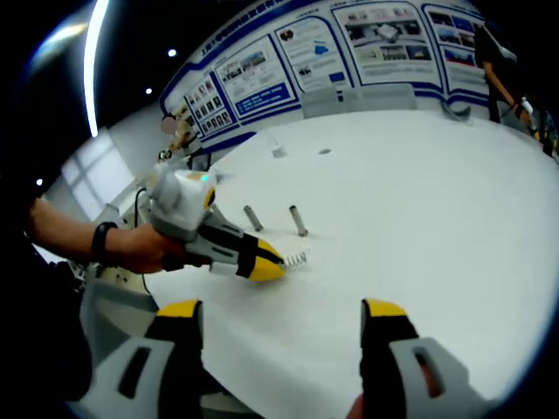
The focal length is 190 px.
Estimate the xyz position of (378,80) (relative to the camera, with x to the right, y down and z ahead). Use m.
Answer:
(1.029, -1.453, 1.358)

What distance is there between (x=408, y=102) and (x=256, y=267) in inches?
42.46

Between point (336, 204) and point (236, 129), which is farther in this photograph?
point (236, 129)

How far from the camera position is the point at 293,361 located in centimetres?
15.5

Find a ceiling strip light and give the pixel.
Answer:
(92, 61)

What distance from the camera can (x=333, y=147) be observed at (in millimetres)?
551

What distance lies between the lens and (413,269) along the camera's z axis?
0.181m

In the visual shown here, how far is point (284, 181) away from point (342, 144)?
24.6 cm

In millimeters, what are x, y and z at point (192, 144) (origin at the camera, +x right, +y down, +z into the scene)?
(-1224, -982, 2153)

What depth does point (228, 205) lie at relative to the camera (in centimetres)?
49.4

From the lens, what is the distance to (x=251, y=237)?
0.251 m

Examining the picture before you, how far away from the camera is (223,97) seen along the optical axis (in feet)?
8.163

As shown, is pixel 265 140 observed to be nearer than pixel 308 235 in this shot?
No

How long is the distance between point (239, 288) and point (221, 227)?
0.102m

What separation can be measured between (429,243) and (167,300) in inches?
18.43

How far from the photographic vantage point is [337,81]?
1614mm

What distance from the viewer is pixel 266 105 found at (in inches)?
90.59

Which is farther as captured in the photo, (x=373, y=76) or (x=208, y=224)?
(x=373, y=76)
